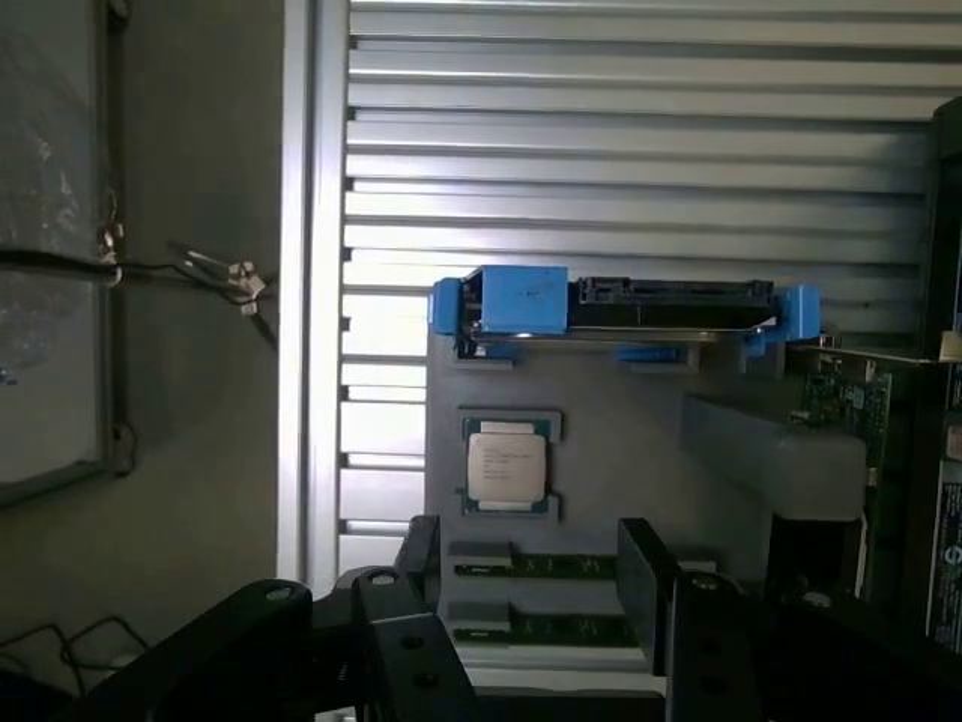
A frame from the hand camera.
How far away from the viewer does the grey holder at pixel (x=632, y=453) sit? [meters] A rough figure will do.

roughly 0.33 m

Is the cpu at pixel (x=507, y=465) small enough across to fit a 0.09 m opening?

yes

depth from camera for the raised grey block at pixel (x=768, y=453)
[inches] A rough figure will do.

roughly 8 in

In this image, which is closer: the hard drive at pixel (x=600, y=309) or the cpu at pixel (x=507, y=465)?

the hard drive

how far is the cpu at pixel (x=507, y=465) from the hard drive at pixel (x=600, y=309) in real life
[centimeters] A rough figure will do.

roughly 16 cm

